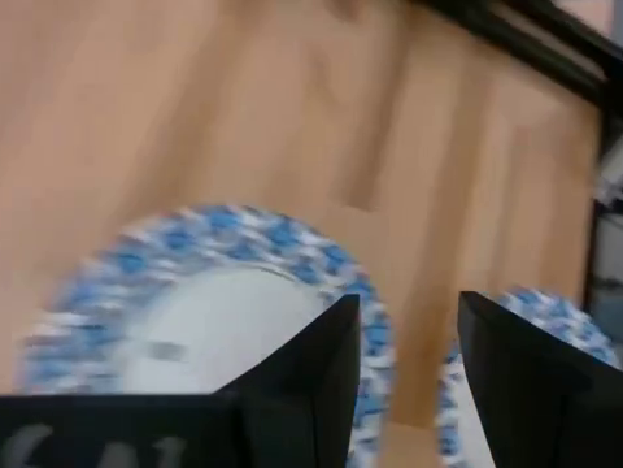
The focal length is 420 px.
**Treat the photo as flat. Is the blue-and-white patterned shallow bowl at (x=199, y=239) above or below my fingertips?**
above

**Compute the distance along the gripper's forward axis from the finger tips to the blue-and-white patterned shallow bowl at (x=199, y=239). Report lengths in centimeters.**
roughly 13.0 centimeters

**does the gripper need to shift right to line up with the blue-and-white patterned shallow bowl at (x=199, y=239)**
no

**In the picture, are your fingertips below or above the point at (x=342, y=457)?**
above

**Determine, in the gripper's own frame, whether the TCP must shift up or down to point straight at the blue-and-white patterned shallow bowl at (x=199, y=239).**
down

